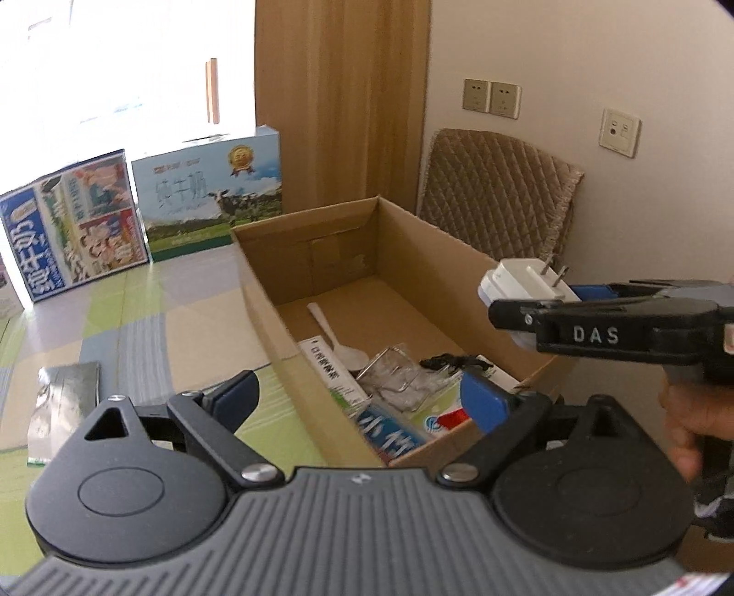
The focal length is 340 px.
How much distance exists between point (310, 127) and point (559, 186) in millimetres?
545

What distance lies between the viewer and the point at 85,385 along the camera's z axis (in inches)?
10.79

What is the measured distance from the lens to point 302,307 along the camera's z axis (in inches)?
17.65

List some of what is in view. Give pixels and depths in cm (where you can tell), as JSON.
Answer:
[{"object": "foil packet", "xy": [65, 398]}, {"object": "adapter", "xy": [523, 280], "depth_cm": 18.8}, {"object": "blue floss box", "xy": [391, 434]}, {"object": "wire clip", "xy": [400, 376]}, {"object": "black cable", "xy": [455, 363]}, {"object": "open cardboard box", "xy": [413, 256], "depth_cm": 42.5}]

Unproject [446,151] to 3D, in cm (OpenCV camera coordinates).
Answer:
(21.4, -34.9, 79.2)

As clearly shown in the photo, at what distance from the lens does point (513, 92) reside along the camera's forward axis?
0.627m

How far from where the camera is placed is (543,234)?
0.622 m

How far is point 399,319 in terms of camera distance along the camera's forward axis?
0.438 m

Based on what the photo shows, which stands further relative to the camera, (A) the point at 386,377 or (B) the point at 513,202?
(B) the point at 513,202

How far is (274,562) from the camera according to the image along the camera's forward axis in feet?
0.123

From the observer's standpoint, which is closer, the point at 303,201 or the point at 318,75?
the point at 318,75

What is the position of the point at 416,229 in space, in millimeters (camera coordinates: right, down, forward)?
(67, -75, 402)

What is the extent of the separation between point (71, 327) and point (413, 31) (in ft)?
3.258

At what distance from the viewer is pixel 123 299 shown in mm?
453

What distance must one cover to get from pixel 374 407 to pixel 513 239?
56.1 cm

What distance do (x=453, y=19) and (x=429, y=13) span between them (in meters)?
0.083

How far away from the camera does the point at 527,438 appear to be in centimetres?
7.2

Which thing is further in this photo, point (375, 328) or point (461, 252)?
point (375, 328)
